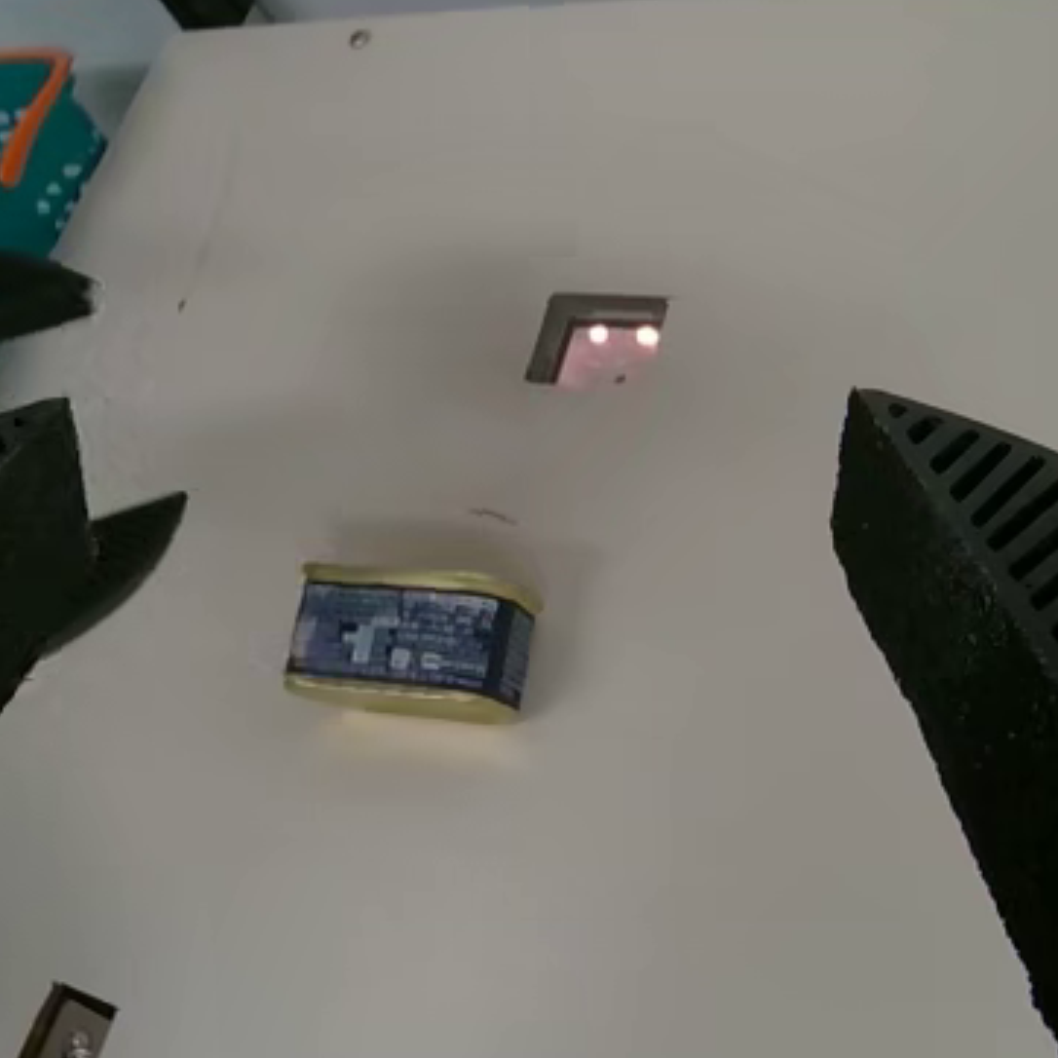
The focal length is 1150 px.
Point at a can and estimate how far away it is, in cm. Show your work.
Position in the image: (390, 641)
Opposite edges: (295, 628), (528, 652)
Size in the image = sqrt((528 - 295)^2 + (652 - 628)^2) = 234 px
Actual size: about 9.5 cm
Distance = focal length * actual size / size in the image = 1150 * 9.5 / 234 = 46.7 cm
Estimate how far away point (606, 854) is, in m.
0.435
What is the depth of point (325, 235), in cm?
64.6
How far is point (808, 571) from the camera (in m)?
0.458
